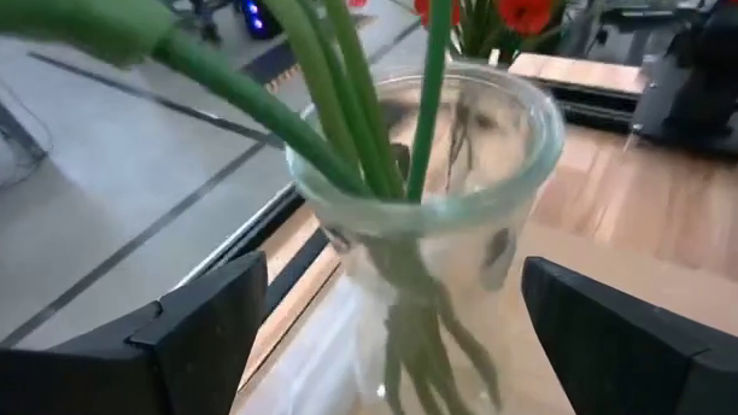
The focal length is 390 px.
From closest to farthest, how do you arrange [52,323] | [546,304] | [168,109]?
1. [546,304]
2. [52,323]
3. [168,109]

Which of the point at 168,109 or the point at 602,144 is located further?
the point at 168,109

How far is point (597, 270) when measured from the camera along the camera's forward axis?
199 mm

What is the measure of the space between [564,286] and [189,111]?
2.748 meters

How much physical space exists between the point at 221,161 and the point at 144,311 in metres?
2.116

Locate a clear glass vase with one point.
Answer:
(429, 216)

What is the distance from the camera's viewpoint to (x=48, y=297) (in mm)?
1535

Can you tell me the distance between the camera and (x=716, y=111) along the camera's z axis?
0.429 meters

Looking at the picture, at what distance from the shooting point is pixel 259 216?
0.458 meters

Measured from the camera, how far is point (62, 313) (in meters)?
1.469

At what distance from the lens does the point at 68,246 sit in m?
1.738

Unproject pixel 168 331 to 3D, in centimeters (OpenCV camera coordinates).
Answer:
(-3.3, 2.0, 6.3)

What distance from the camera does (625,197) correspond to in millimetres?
421

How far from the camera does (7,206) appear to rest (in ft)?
6.635

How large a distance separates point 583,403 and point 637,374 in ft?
0.064

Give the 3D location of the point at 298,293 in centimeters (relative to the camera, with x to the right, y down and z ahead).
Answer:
(-3.8, 4.6, 20.7)

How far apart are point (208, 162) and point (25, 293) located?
0.945 meters

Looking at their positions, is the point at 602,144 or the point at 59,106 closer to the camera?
the point at 602,144
